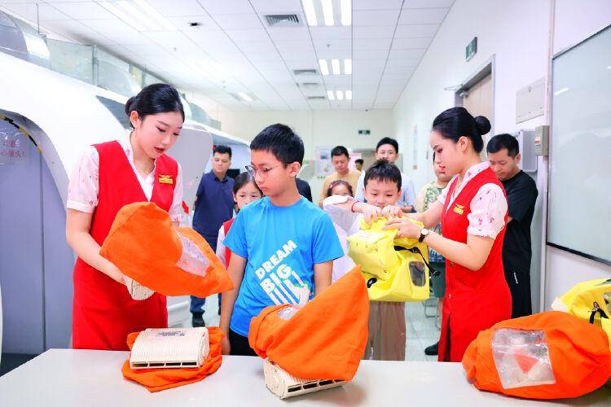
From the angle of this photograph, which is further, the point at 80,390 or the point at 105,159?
the point at 105,159

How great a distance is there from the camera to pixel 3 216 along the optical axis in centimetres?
265

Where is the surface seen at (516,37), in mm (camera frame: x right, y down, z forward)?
(1453, -1145, 2789)

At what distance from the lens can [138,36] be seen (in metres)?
5.64

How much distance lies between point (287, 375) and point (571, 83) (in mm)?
2072

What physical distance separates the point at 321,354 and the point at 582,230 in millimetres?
1716

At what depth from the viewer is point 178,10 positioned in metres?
4.71

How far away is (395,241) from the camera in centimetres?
157

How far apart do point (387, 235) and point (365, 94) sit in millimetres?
8273

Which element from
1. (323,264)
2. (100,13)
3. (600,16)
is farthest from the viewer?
(100,13)

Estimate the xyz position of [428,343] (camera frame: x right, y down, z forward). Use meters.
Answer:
(0.99, 1.14, 3.29)

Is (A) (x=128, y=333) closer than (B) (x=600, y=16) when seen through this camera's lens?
Yes

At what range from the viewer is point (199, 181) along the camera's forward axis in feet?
11.5

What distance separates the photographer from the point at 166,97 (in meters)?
1.48

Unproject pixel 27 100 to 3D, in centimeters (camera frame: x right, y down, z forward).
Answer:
(-142, -53, 207)

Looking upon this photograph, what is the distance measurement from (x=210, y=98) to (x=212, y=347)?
950 centimetres

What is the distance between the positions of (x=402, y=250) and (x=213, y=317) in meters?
2.72

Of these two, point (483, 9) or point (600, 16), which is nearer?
point (600, 16)

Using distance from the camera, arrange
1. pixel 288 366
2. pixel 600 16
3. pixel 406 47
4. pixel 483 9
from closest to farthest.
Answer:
pixel 288 366 < pixel 600 16 < pixel 483 9 < pixel 406 47

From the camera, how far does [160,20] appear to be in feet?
16.6

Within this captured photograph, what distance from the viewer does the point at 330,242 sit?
55.7 inches

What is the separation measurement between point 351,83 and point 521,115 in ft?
19.2

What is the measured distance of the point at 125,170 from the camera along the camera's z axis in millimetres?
1467
